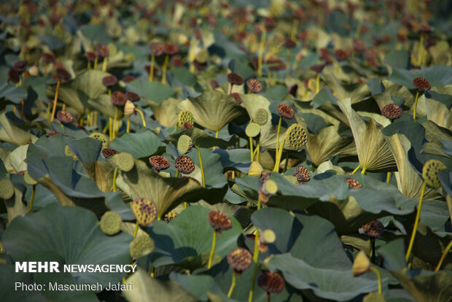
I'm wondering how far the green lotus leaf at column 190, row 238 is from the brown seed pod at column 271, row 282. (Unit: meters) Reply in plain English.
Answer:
Best guess: 0.43 m.
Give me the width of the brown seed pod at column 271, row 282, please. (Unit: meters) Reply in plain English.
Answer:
Something like 0.09 m.
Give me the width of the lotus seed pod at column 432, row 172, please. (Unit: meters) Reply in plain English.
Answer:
roughly 0.09 m
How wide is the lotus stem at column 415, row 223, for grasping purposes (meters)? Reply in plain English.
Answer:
It measures about 0.01 m.
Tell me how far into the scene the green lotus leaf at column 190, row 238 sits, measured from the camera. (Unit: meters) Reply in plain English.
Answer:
About 2.41 m.
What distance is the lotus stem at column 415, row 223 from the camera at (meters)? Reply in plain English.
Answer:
Close to 2.35 m.
